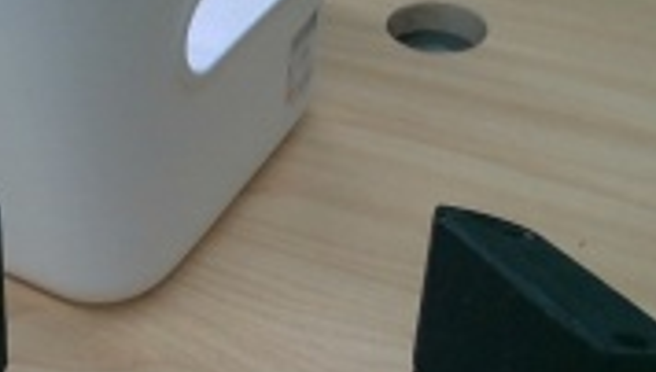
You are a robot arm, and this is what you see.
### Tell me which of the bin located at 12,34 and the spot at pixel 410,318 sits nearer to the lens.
The bin located at 12,34 is nearer the lens.

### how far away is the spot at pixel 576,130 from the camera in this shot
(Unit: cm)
It's about 38.0 centimetres away.

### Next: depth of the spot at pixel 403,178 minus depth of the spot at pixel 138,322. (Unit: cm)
6.8 centimetres behind.

